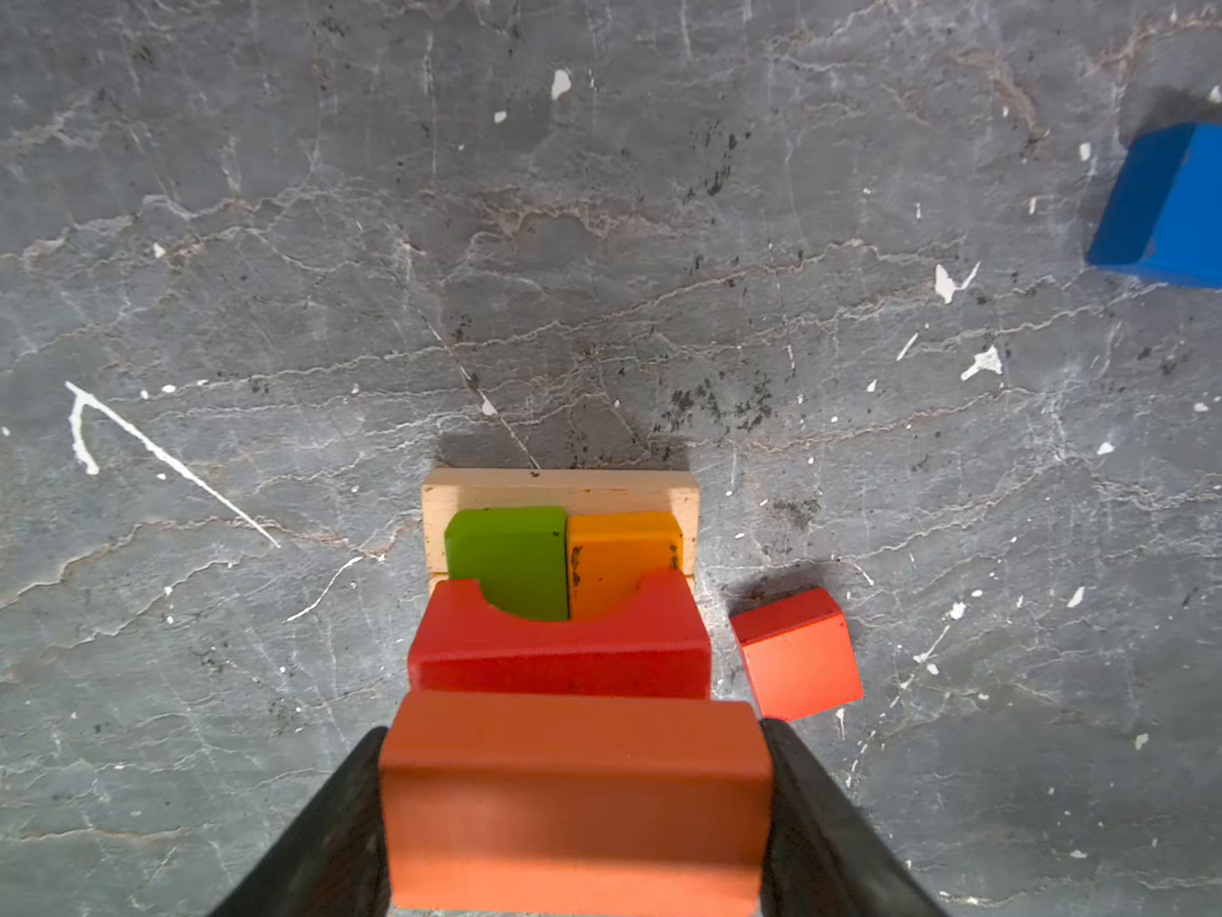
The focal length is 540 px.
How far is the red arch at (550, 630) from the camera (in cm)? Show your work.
Actual size ≈ 6.0 cm
Edge pixels: (419, 628), (708, 634)
Apparent size = √((708 − 419)² + (634 − 628)²) = 289 px
Depth = focal length × actual size / apparent size = 540 × 6.0 / 289 = 11.2 cm
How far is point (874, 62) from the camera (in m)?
0.13
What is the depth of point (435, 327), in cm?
14.6
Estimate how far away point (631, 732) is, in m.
0.09
